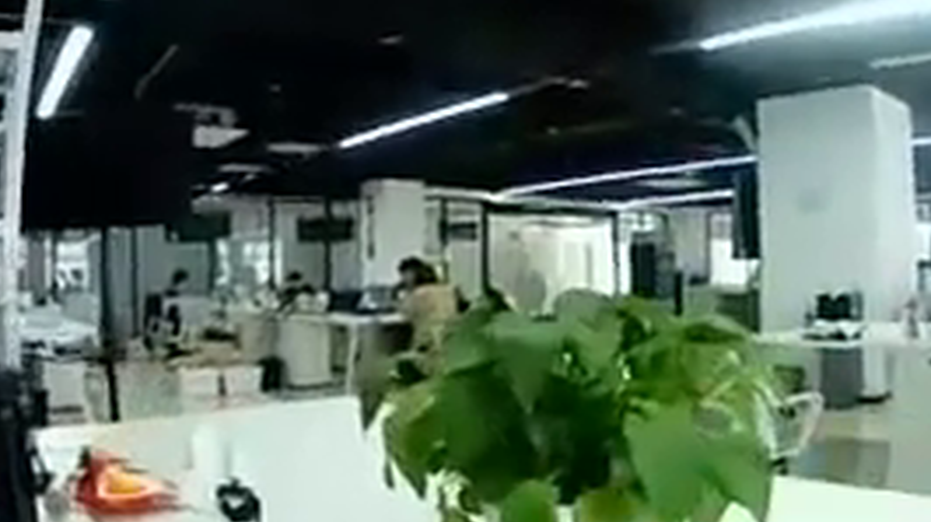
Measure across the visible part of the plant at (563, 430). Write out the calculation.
Actual span ≈ 33.9 cm
Edges: (385, 465), (770, 390)
Span in the image = sqrt((770 - 385)^2 + (465 - 390)^2) = 392 px
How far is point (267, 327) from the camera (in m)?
5.936
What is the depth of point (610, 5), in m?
3.948
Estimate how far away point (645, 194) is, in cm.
573.7
